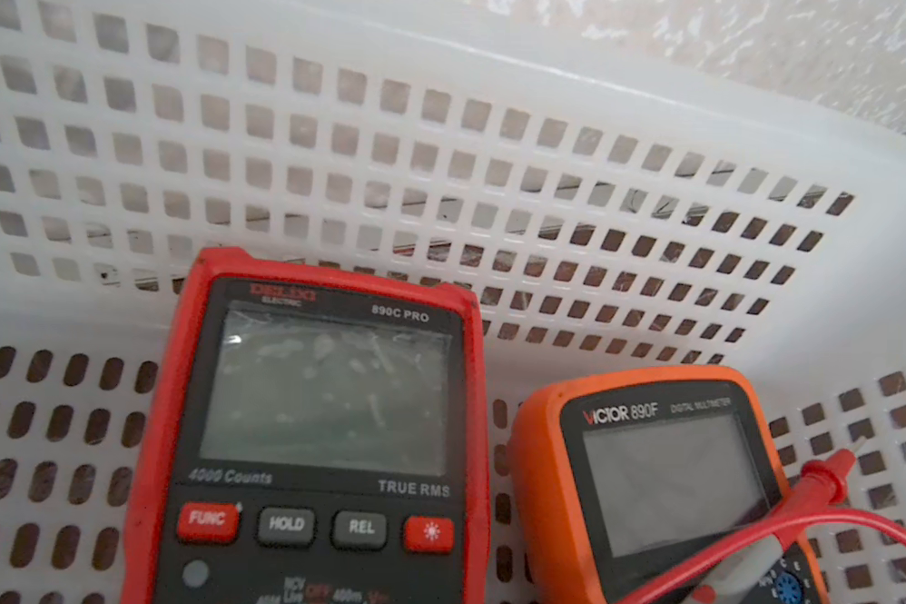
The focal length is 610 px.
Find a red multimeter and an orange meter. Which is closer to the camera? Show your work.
Red multimeter: pixel (308, 536), depth ≈ 13.0 cm
Orange meter: pixel (646, 468), depth ≈ 17.2 cm
Comparison: 13.0 < 17.2
Closer: red multimeter
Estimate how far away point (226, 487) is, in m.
0.132
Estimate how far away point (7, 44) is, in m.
0.133
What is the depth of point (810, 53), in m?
0.301
